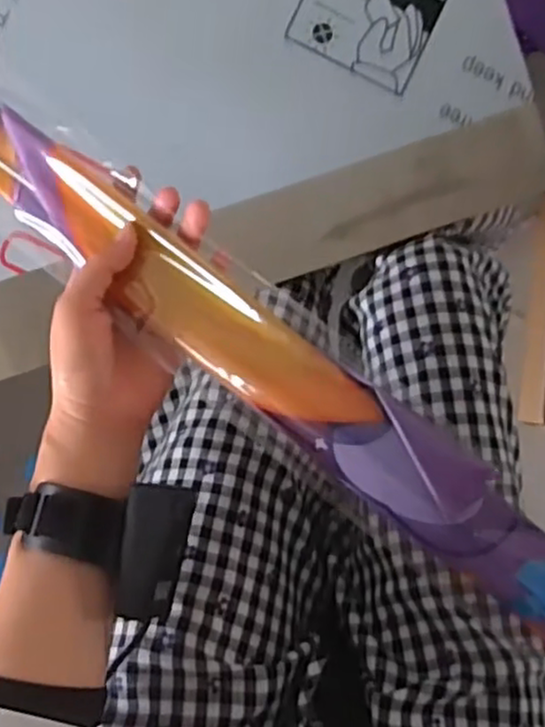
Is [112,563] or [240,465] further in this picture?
[240,465]

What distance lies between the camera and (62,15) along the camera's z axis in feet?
1.640

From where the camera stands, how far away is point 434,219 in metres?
0.510

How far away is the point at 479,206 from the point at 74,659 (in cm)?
39.5

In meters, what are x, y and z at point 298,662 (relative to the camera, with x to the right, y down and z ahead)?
(0.016, 0.189, 0.434)

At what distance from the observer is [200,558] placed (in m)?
0.438

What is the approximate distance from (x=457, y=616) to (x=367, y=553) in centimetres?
7.6

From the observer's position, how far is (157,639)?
41.3 cm

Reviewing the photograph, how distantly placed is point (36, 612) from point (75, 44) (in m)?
0.389

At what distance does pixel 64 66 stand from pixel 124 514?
1.095 feet

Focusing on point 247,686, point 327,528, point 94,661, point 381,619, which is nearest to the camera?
point 94,661

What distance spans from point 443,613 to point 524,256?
710 millimetres

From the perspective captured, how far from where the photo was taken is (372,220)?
510 mm

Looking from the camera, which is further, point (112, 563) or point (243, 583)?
point (243, 583)

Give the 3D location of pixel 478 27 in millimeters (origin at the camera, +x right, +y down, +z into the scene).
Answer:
(147, -239, 518)

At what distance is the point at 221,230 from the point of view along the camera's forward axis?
529 mm

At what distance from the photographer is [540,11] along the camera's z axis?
69.9 centimetres

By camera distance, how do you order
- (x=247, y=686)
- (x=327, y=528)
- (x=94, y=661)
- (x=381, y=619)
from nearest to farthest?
(x=94, y=661)
(x=247, y=686)
(x=381, y=619)
(x=327, y=528)

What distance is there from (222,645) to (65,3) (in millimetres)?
445

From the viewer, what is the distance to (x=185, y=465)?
471mm

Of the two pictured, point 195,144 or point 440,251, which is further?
point 195,144

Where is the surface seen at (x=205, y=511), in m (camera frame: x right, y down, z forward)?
(-0.043, 0.096, 0.450)

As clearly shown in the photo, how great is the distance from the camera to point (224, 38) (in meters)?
0.527
